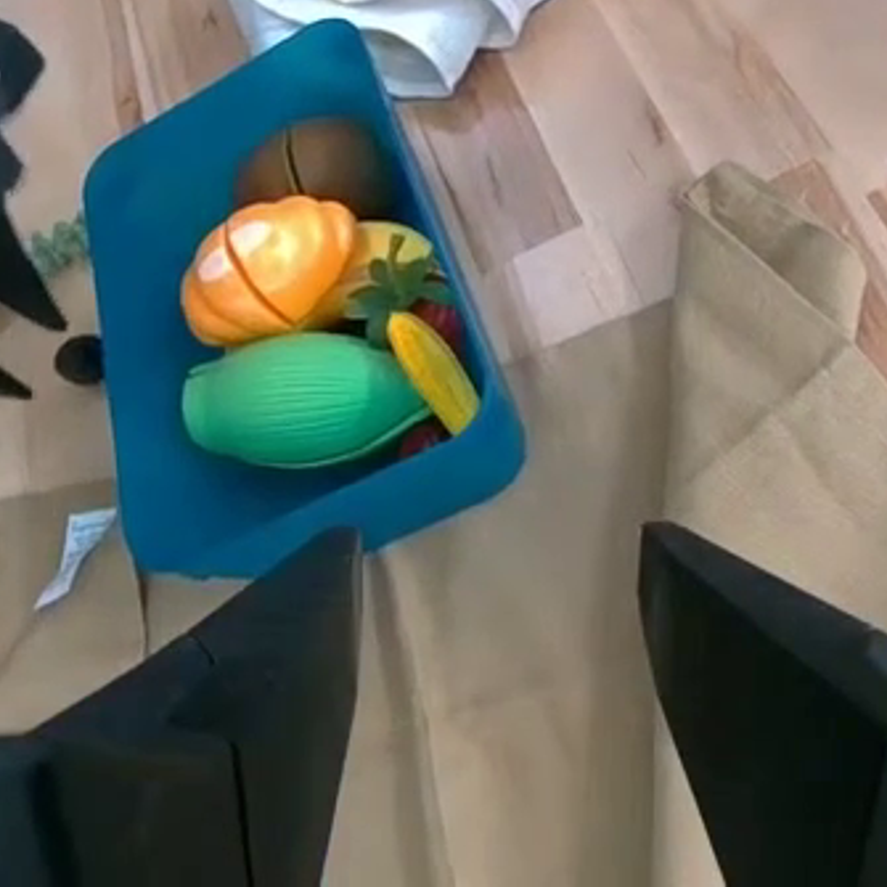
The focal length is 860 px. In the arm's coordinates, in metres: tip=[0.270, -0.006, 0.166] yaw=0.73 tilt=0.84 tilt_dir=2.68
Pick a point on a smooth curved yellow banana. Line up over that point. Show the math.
Smooth curved yellow banana: pixel (432, 369)
Where the gripper would land: (691, 687)
Error right in the image ≈ -0.065 m
Error up in the image ≈ 0.098 m
Image right, in the arm's axes = (cos(yaw), sin(yaw)) = (cos(0.73), sin(0.73)) = (0.745, 0.667)
Image up, in the arm's axes = (-sin(yaw), cos(yaw)) = (-0.667, 0.745)
Move = error right · image right + error up · image up = -0.065 · (0.745, 0.667) + 0.098 · (-0.667, 0.745) = (-0.114, 0.030) m
Goal = tip + move = (0.270, -0.006) + (-0.114, 0.030) = (0.156, 0.024) m
Distance to move = √((-0.114)² + 0.030²) = 0.118 m
Already lined up (within 0.02 m)? 0.118 ≥ 0.02, so no
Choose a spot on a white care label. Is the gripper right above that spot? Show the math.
White care label: pixel (86, 525)
Where the gripper would land: (691, 687)
Error right in the image ≈ -0.236 m
Error up in the image ≈ 0.073 m
Image right, in the arm's axes = (cos(yaw), sin(yaw)) = (cos(0.73), sin(0.73)) = (0.745, 0.667)
Image up, in the arm's axes = (-sin(yaw), cos(yaw)) = (-0.667, 0.745)
Move = error right · image right + error up · image up = -0.236 · (0.745, 0.667) + 0.073 · (-0.667, 0.745) = (-0.225, -0.103) m
Goal = tip + move = (0.270, -0.006) + (-0.225, -0.103) = (0.045, -0.109) m
Distance to move = √((-0.225)² + (-0.103)²) = 0.247 m
Lined up (within 0.02 m)? 0.247 ≥ 0.02, so no
